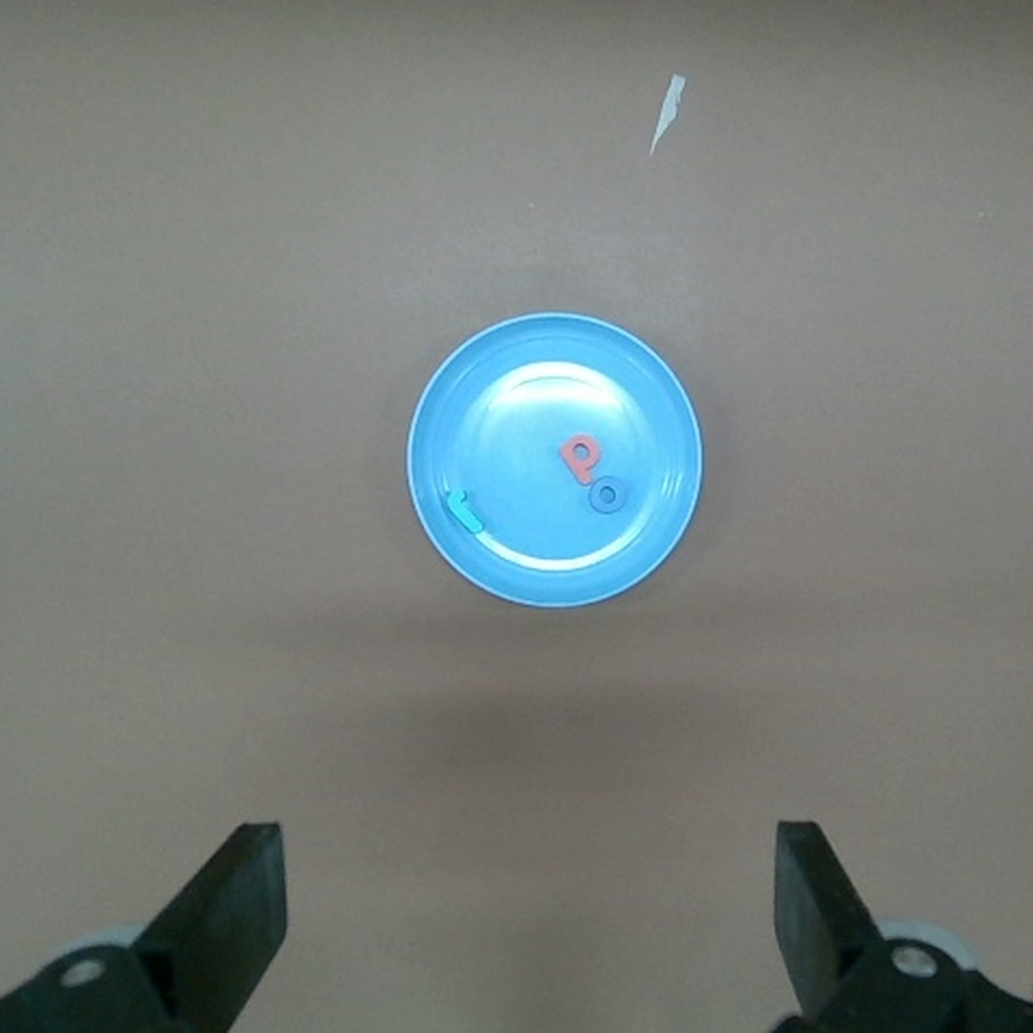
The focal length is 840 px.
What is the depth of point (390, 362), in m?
0.576
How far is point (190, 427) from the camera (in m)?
0.577
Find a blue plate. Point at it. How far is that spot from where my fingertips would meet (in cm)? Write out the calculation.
Where the fingertips would meet: pixel (533, 841), depth ~ 16.4 cm
Blue plate: pixel (552, 446), depth ~ 57.8 cm
Ahead = object depth - fingertip depth = 57.8 - 16.4 = 41.4 cm
Right of the fingertips ~ -1.3 cm
Down from the fingertips ~ -11.7 cm
Distance = sqrt(ahead**2 + right**2 + down**2) = sqrt(41.4**2 + (-1.3)**2 + (-11.7)**2) = 43.0 cm
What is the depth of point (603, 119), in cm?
56.0
